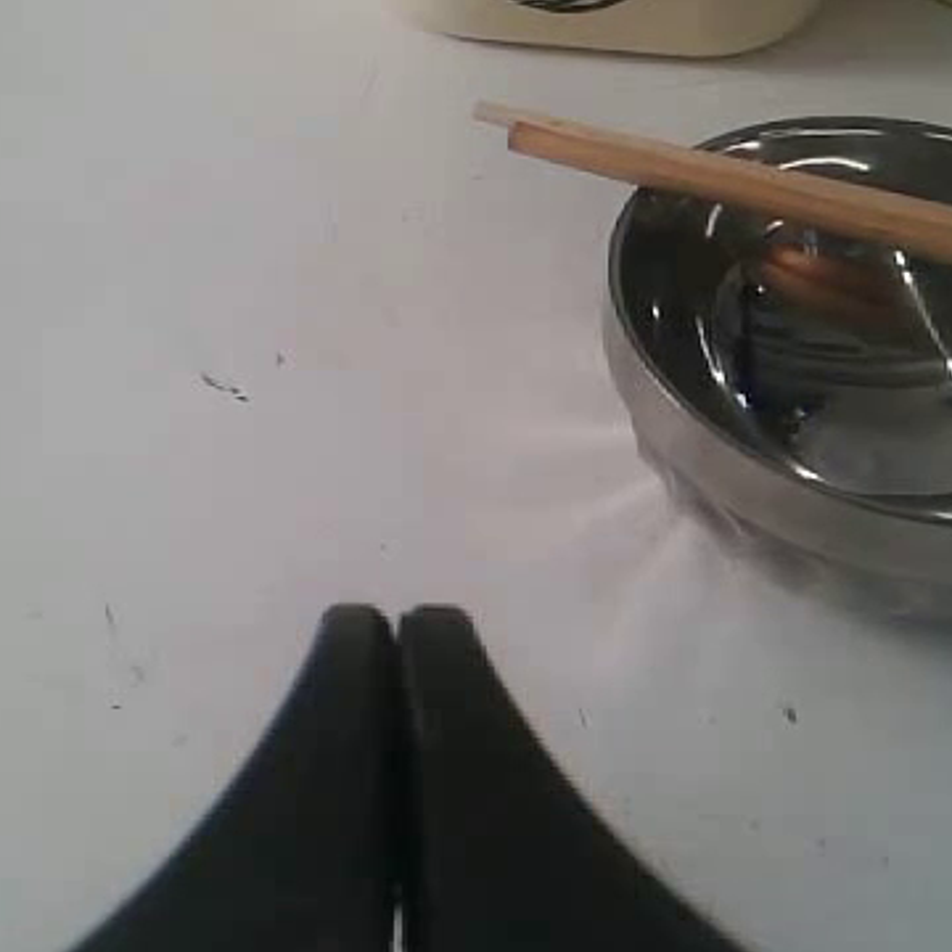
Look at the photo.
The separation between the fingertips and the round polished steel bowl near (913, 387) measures 7.5in.
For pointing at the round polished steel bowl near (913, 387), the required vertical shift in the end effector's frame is down.
